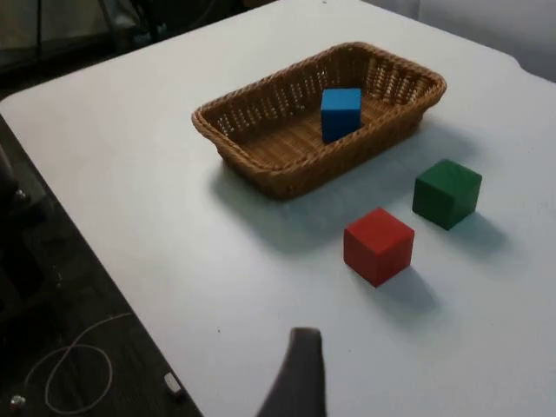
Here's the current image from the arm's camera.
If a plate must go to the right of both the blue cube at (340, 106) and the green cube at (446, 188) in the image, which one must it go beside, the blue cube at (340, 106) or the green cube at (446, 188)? The green cube
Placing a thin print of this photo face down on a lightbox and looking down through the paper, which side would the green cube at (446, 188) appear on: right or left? Left
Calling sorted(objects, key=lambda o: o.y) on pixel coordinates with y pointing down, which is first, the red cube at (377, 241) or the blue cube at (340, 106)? The blue cube
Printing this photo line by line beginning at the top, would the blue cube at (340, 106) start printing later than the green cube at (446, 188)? No
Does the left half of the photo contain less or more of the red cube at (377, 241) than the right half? Less
